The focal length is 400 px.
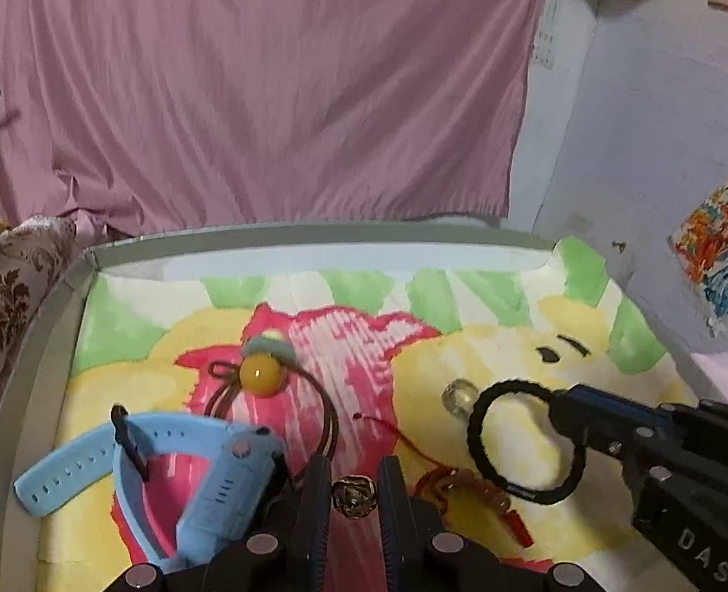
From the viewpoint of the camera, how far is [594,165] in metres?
1.03

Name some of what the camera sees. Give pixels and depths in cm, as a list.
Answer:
- small gold bell (352, 497): 11.4 cm

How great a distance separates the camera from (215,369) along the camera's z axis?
165 millimetres

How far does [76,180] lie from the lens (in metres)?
0.83

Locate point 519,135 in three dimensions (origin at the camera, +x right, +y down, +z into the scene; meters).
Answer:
(0.476, -0.515, 1.097)

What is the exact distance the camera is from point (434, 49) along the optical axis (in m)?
0.88

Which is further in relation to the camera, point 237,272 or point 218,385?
point 237,272

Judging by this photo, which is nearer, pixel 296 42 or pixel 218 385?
pixel 218 385

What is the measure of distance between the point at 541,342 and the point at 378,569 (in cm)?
17.0

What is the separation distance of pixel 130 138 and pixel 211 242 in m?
0.88

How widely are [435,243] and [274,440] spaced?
0.20 meters

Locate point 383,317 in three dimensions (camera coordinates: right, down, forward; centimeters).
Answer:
(1.1, 1.2, 22.1)

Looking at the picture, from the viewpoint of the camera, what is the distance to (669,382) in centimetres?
19.6

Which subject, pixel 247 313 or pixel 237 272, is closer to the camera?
pixel 247 313

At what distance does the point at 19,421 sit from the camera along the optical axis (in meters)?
0.10

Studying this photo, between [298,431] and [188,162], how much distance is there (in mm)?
979

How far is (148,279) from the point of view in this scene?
0.21 meters

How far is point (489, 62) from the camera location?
909 millimetres
